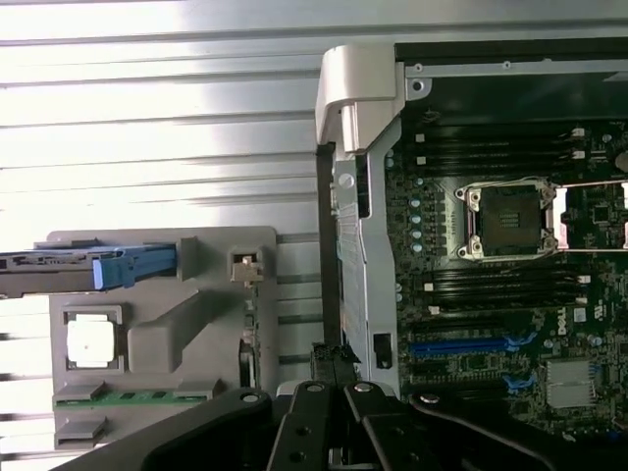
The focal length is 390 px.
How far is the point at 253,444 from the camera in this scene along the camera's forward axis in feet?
0.317

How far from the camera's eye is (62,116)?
367mm

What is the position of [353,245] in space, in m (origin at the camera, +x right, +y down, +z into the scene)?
(0.026, 0.004, 0.250)

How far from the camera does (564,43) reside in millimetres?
211

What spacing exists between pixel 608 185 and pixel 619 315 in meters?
0.126

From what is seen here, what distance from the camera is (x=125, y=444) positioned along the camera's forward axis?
0.078 metres

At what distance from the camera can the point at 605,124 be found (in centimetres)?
36.5

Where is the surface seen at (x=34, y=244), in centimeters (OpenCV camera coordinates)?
(-25.4, 0.4, 34.9)

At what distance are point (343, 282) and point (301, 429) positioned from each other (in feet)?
0.785

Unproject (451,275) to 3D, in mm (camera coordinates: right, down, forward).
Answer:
(130, 33, 363)

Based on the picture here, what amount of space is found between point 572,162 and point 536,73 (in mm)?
190

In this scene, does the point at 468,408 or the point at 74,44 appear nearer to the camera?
the point at 468,408

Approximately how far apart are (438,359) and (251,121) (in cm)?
29.0

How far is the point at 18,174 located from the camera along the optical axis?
1.210 ft

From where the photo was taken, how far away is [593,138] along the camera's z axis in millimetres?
365

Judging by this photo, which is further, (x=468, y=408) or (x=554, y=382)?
(x=554, y=382)

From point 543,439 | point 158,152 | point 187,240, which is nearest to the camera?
point 543,439

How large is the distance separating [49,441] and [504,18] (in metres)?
0.610

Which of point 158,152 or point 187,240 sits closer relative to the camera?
point 187,240

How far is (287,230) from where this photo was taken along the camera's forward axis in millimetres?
377

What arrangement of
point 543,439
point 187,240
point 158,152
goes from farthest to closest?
point 158,152
point 187,240
point 543,439

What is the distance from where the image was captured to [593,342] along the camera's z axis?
0.365m

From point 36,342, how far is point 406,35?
1.536 feet
